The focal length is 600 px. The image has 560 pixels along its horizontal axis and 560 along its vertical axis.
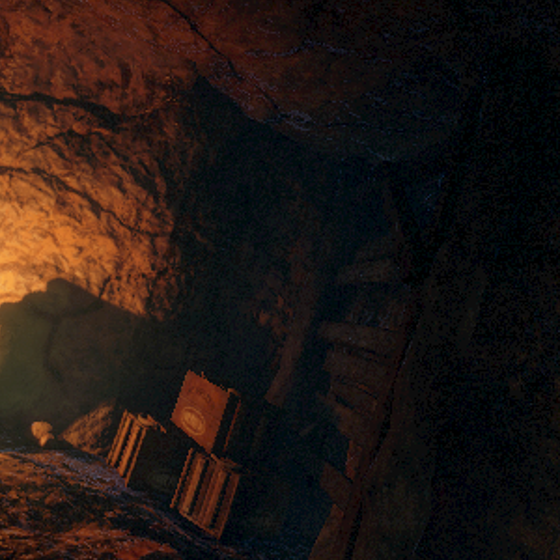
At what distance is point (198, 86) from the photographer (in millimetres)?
6942

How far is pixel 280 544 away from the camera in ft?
21.9

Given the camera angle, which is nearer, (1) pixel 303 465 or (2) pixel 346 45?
(2) pixel 346 45

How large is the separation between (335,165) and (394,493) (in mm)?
4947

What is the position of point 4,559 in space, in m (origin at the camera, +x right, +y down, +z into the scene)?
(-1.71, 1.69, 3.72)

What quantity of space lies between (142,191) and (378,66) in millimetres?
3316

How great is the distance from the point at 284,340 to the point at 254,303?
61 centimetres

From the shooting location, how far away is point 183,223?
7.46 meters

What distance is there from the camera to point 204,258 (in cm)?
757

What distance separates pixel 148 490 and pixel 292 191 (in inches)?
161

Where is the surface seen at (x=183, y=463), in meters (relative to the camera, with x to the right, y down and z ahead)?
(-1.04, 1.89, 6.45)

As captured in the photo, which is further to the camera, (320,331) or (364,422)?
(320,331)

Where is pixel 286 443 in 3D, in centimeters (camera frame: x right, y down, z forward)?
(3, 187, 735)

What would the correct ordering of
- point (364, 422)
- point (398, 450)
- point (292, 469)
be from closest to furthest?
point (398, 450)
point (364, 422)
point (292, 469)

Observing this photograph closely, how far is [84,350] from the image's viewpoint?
7187mm

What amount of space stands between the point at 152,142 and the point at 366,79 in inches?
113

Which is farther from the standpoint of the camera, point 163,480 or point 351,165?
point 351,165

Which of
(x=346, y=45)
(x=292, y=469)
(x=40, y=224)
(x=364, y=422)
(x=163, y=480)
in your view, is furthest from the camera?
(x=292, y=469)

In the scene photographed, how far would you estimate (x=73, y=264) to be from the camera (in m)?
7.28

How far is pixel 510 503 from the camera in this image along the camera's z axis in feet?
14.6

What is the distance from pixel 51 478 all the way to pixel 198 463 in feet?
4.61

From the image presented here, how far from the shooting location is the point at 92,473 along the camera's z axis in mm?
6220

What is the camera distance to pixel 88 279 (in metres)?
7.29
